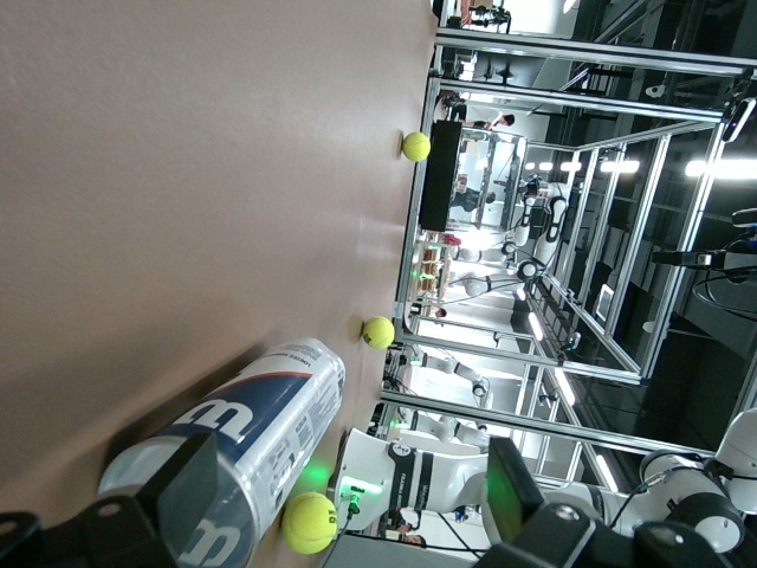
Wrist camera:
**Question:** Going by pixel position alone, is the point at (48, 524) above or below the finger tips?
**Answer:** Below

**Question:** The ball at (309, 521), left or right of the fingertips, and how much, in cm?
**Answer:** Left by 7.5 centimeters

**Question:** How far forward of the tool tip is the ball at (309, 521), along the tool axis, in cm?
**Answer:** 34.5 centimeters

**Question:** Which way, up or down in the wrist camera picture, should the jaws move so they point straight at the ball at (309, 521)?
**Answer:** Down

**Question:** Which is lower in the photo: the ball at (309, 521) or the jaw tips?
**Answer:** The ball at (309, 521)

